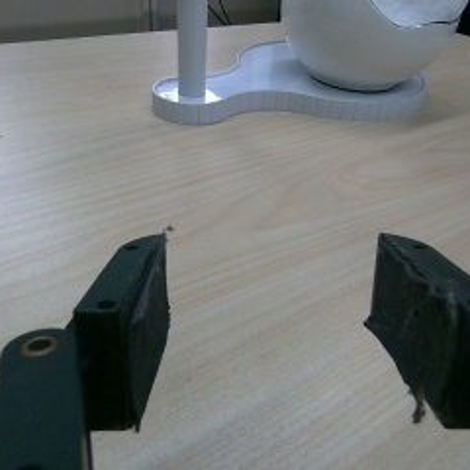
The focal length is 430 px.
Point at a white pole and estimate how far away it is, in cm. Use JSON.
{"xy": [187, 24], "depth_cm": 27.6}
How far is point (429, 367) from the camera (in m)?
0.078
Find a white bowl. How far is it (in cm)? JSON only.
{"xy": [363, 53], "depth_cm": 30.0}
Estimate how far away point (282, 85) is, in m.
0.335
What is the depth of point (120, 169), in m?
0.246
